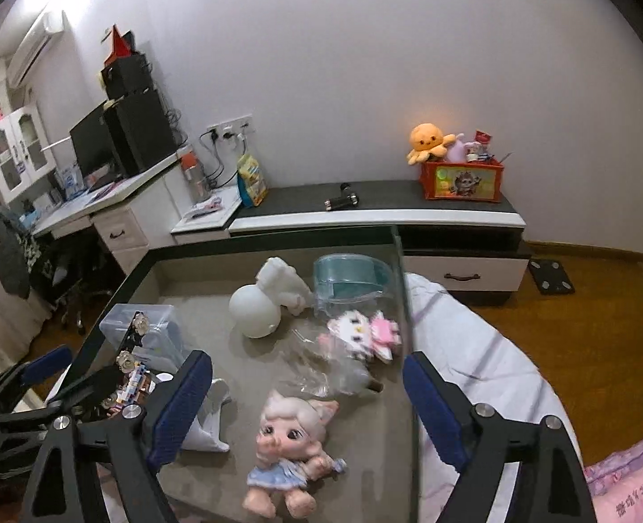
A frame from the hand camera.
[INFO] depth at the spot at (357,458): 14 cm
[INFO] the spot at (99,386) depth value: 10 cm
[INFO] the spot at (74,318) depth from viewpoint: 141 cm
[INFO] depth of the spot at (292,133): 116 cm
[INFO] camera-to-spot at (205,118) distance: 114 cm
